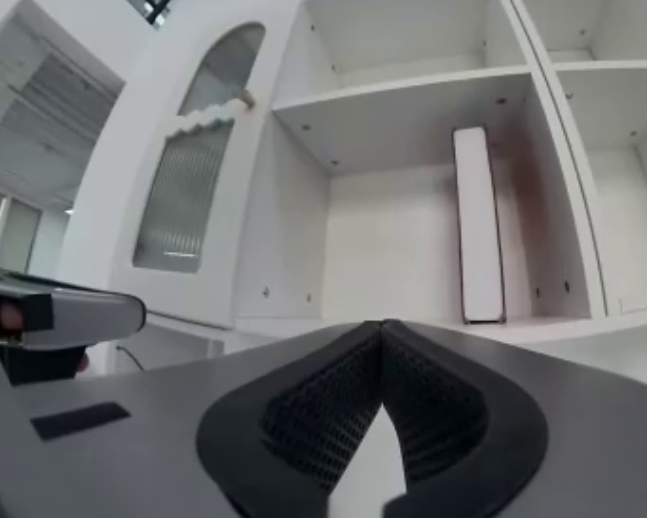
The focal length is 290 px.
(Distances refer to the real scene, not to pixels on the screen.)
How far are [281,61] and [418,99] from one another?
0.253m

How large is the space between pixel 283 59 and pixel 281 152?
6.70 inches

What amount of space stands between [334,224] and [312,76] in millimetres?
317

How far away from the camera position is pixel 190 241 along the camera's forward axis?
16.52 inches

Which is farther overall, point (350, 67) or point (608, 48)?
point (350, 67)

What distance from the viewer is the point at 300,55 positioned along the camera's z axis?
476 millimetres

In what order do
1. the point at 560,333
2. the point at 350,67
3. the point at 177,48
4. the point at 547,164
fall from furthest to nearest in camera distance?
the point at 177,48, the point at 350,67, the point at 547,164, the point at 560,333

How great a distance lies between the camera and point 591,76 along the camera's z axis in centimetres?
21.9

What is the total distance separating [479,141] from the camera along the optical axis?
33.0 centimetres

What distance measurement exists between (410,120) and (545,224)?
25.5 centimetres

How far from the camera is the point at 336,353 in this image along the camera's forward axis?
98 millimetres

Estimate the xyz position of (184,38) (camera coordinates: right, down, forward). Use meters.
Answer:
(-0.686, -0.920, 1.029)

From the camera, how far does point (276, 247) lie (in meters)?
0.449

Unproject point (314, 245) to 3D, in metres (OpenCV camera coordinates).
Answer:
(-0.018, -0.025, 0.557)

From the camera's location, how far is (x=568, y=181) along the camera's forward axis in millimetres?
222

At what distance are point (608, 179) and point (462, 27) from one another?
0.462m

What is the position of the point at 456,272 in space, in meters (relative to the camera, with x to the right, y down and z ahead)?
(0.229, 0.032, 0.476)

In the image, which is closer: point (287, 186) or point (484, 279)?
point (484, 279)

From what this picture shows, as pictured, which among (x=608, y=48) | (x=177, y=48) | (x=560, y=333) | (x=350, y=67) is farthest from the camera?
(x=177, y=48)

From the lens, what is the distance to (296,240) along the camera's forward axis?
504mm

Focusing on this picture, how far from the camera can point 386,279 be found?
531 millimetres

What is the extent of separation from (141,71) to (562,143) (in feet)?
5.228
